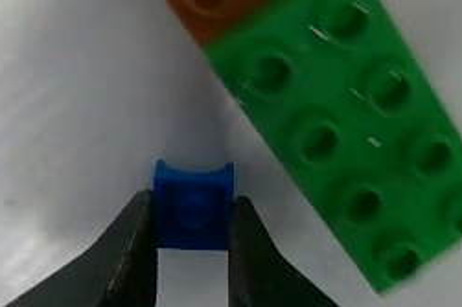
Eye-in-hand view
(1) Tap the small blue brick at (192, 197) on its side farthest from the green brick at (363, 136). Does it scoot right or left as the camera sees it?
A. right B. left
Solution: A. right
(2) Sweeping your gaze down the frame from its upper edge, which would you notice first, the small blue brick at (192, 197) or the green brick at (363, 136)?
A. the small blue brick B. the green brick
Solution: B. the green brick
(3) Viewed upside down, would the green brick at (363, 136) look higher in the photo than the small blue brick at (192, 197)?
A. no B. yes
Solution: A. no
(4) If motion from the small blue brick at (192, 197)'s position to the green brick at (363, 136)'s position continued one more equal step, would it end up to the right or left of the green brick at (363, 136)?
A. left B. right
Solution: B. right
